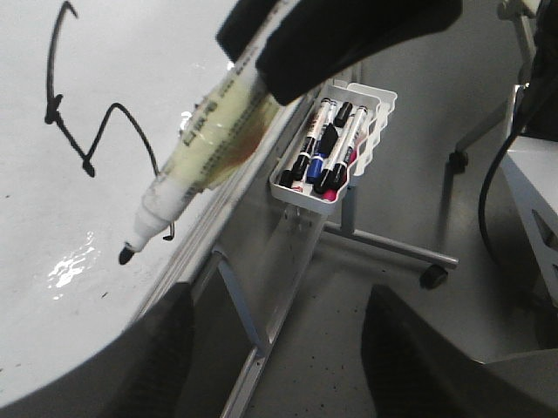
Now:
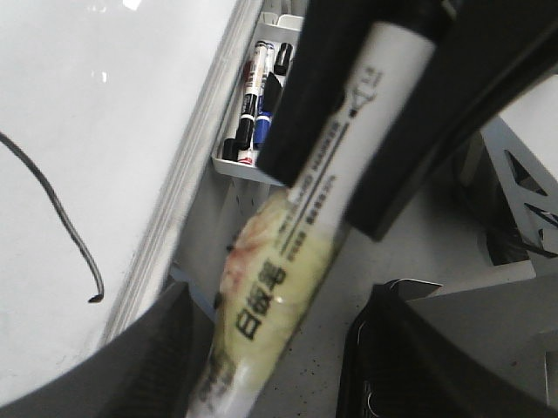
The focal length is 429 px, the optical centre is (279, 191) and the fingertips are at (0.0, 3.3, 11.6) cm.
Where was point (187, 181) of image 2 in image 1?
[245, 175]
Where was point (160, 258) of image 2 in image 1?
[216, 223]
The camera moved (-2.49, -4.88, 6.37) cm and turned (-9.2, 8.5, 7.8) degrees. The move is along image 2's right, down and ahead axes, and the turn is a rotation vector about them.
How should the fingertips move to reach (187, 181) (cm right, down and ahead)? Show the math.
Same point in image 1: (245, 175)
Lens distortion: small
Without the rotation = (245, 175) rotated by (9.2, -8.5, -7.8) degrees = (172, 113)
Parallax in y = 113 - 181 = -68 px
Pixels from centre = 113 - 191 = -78 px
Depth = (focal length * move down - pixels from centre * move ahead) / parallax = (429 * (-4.88) - (-78) * 6.37) / (-68) = (-2093.52 - (-496.86)) / (-68) = -1596.66 / (-68) = 23.5 cm
Right of the camera = (x - centre x) * depth / focal length = (187 - 279) * 23.5 / 429 = -5.0 cm
Down from the camera = (y - centre y) * depth / focal length = (181 - 191) * 23.5 / 429 = -0.5 cm
Offset = (right, down, depth) - fingertips = (-5.0, -0.5, 23.5) - (0.0, 3.3, 11.6) = (-5.0, -3.8, 11.9) cm
If I closed now, would that point be between the fingertips? no
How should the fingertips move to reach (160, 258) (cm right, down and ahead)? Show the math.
Same point in image 1: (216, 223)
Lens distortion: small
Without the rotation = (216, 223) rotated by (9.2, -8.5, -7.8) degrees = (150, 167)
Parallax in y = 167 - 258 = -91 px
Pixels from centre = 167 - 191 = -24 px
Depth = (focal length * move down - pixels from centre * move ahead) / parallax = (429 * (-4.88) - (-24) * 6.37) / (-91) = (-2093.52 - (-152.88)) / (-91) = -1940.64 / (-91) = 21.3 cm
Right of the camera = (x - centre x) * depth / focal length = (160 - 279) * 21.3 / 429 = -5.9 cm
Down from the camera = (y - centre y) * depth / focal length = (258 - 191) * 21.3 / 429 = 3.3 cm
Offset = (right, down, depth) - fingertips = (-5.9, 3.3, 21.3) - (0.0, 3.3, 11.6) = (-5.9, 0.0, 9.7) cm
If I closed now, would that point be between the fingertips? no
